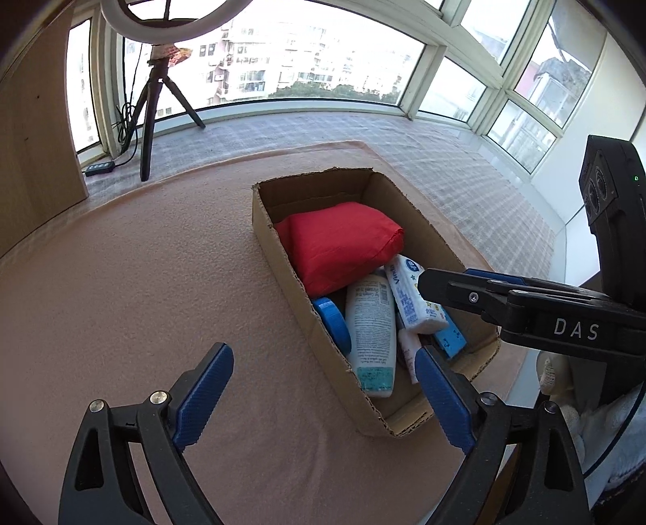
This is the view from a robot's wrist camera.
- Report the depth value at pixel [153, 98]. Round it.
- That's 23 cm.
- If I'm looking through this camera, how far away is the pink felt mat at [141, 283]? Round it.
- Roughly 21 cm.
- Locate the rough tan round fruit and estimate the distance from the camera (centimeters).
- I can't see the rough tan round fruit here.
